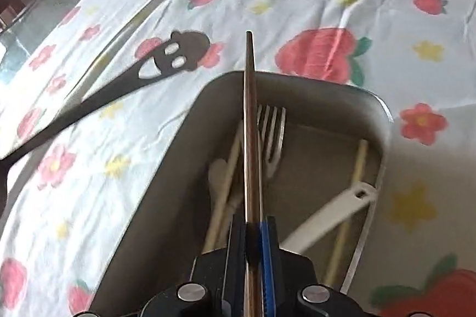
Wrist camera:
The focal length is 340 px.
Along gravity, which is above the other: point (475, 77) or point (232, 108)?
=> Point (232, 108).
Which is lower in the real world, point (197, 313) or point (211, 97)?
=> Point (211, 97).
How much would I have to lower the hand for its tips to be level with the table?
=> 82 mm.
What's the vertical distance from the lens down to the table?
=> 207 mm.
